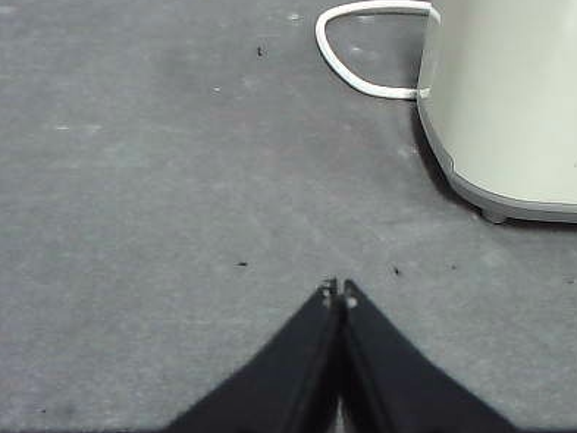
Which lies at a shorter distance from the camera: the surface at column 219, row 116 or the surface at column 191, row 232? surface at column 191, row 232
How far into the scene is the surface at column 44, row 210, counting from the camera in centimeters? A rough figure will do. 36
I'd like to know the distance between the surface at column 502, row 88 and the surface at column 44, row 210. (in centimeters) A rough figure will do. 24
